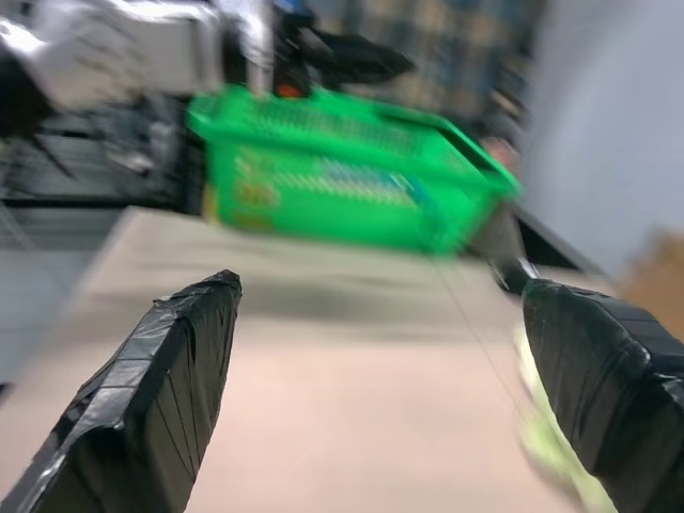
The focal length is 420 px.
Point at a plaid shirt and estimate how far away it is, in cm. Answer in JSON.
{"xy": [460, 42], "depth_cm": 83.9}
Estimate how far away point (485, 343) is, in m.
0.429
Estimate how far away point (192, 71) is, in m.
0.310
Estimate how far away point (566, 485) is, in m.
0.296
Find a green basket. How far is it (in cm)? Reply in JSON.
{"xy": [398, 189], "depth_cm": 53.3}
